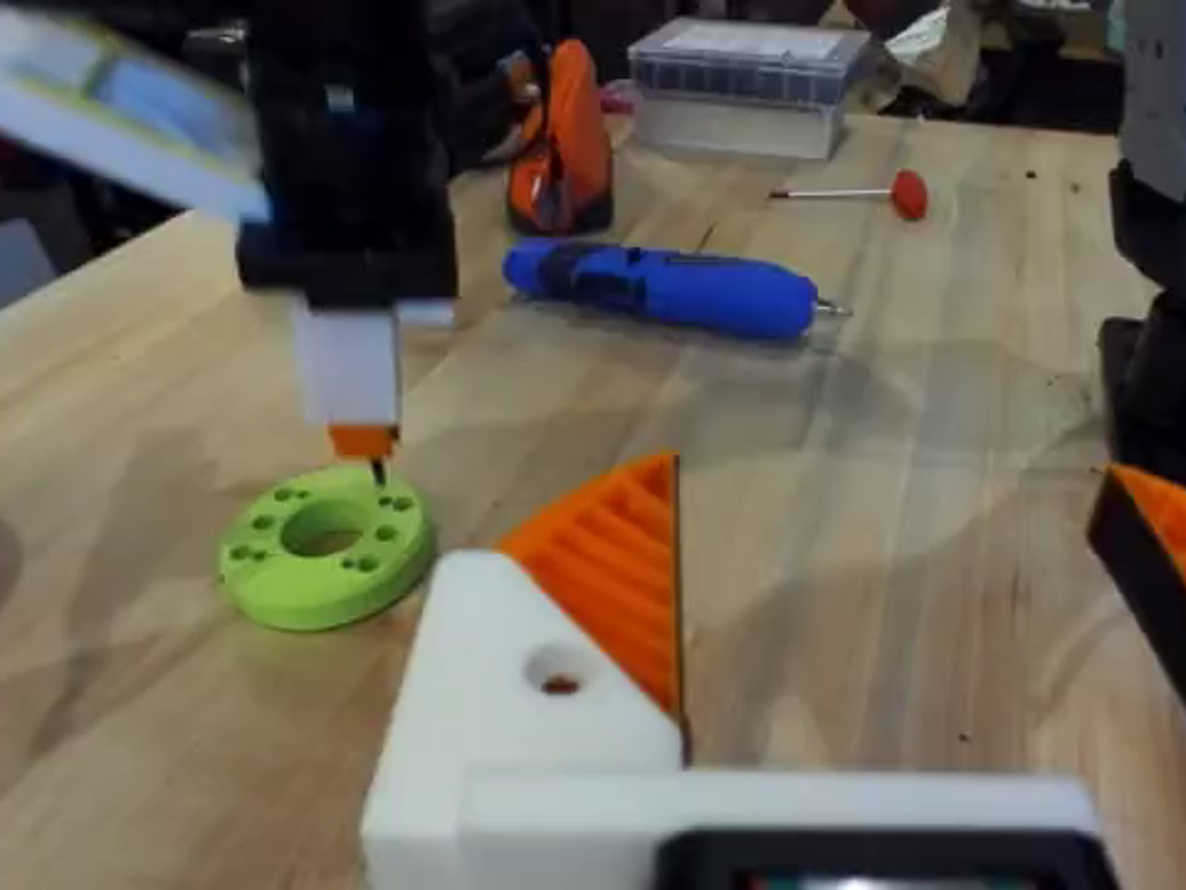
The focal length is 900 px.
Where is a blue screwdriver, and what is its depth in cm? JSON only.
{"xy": [742, 297], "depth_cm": 53.6}
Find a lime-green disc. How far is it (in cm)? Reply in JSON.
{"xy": [324, 555], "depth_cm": 40.9}
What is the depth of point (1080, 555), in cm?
40.9
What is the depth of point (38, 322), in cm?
58.8
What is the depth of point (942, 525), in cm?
42.5
